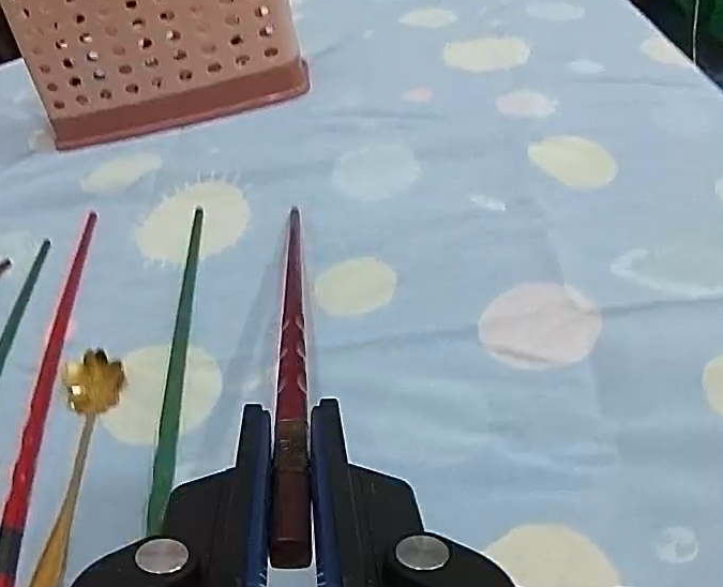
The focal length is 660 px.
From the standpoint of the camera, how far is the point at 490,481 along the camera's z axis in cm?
20.7

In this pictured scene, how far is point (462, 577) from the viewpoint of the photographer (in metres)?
0.070

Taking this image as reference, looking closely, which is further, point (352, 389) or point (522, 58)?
point (522, 58)

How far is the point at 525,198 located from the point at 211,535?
0.852ft

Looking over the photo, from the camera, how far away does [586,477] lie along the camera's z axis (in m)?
0.203

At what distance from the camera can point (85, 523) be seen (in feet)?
0.695

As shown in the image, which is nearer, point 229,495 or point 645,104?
point 229,495

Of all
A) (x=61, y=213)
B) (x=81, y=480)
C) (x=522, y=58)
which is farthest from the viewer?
(x=522, y=58)

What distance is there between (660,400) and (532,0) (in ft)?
1.333

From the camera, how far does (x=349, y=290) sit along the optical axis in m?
0.281

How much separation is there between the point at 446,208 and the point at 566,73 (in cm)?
16.4

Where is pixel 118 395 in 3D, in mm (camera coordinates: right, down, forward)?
(-97, 42, 254)

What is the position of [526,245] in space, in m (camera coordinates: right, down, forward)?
(0.073, -0.020, 0.285)

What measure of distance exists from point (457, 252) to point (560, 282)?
0.048 meters

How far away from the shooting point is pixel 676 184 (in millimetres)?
304

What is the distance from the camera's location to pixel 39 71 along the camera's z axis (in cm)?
39.0

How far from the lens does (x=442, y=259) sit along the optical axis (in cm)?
28.6

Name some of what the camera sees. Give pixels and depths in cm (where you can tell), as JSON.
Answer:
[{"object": "gold flower-bowled spoon", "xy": [81, 454], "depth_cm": 23.5}, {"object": "bench", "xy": [612, 315], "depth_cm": 24.9}, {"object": "dark red chopstick", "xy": [290, 336]}, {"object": "pink perforated plastic utensil basket", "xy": [146, 26], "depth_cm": 37.4}]
